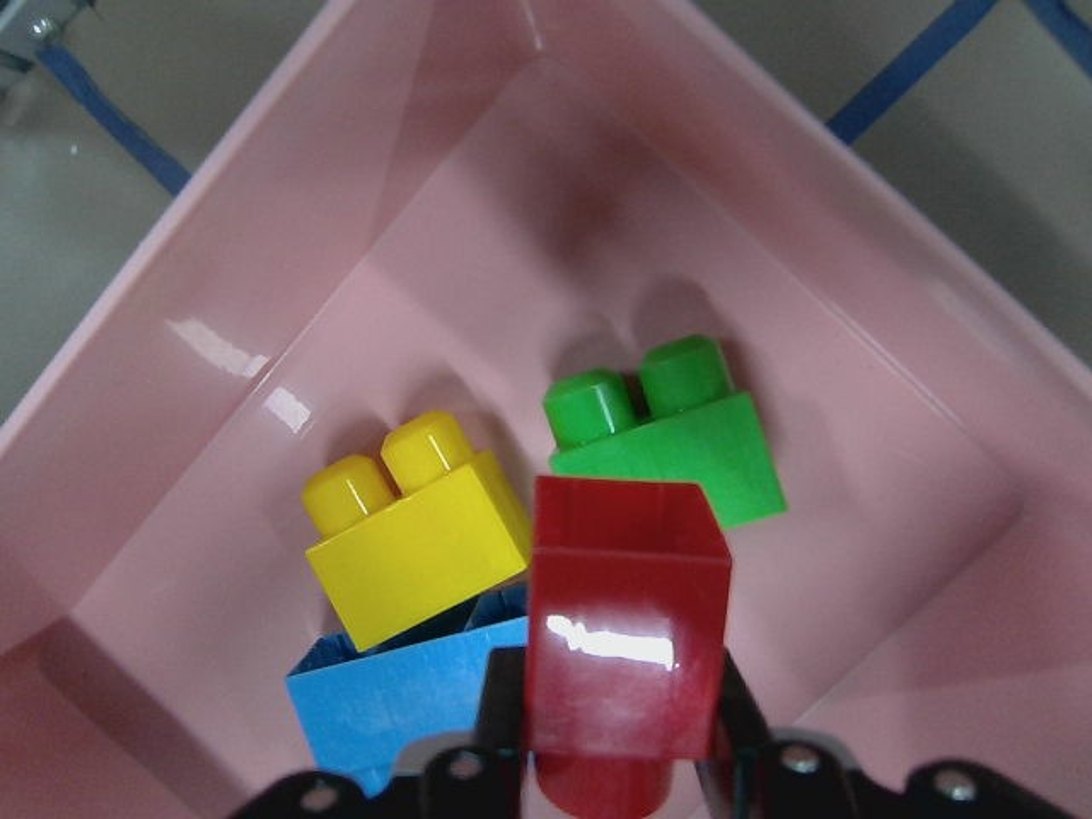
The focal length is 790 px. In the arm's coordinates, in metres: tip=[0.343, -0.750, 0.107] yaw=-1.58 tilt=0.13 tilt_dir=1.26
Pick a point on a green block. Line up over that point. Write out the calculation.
Green block: at (700, 435)
Going straight down, the gripper lands at: (607, 695)
Gap right in the image ≈ 0.024 m
Gap up in the image ≈ 0.044 m
Image right, in the arm's axes = (cos(yaw), sin(yaw)) = (cos(-1.58), sin(-1.58)) = (-0.009, -1.000)
Image up, in the arm's axes = (-sin(yaw), cos(yaw)) = (1.000, -0.009)
Move = gap right × image right + gap up × image up = 0.024 × (-0.009, -1.000) + 0.044 × (1.000, -0.009) = (0.044, -0.024) m
New position = tip + move = (0.343, -0.750) + (0.044, -0.024) = (0.387, -0.774) m
Distance to move = √(0.044² + (-0.024)²) = 0.050 m
Lined up already (within 0.02 m)? 0.050 ≥ 0.02, so no
